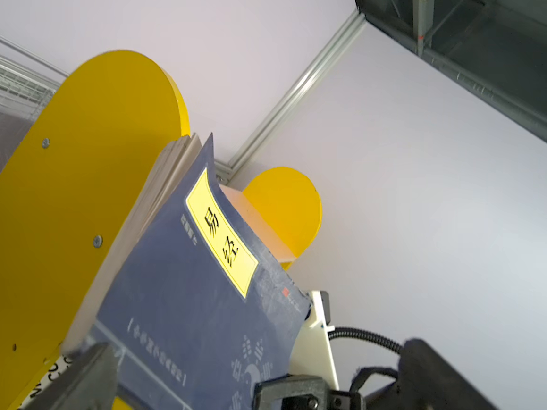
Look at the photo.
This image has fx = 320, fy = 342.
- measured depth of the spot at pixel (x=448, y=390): 80 mm
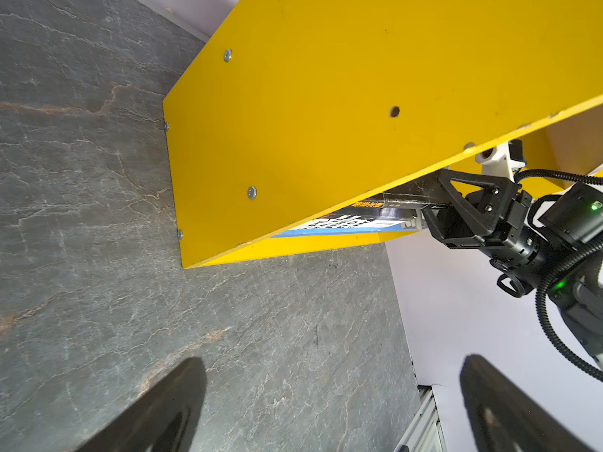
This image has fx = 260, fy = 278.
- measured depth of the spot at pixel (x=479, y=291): 611 mm
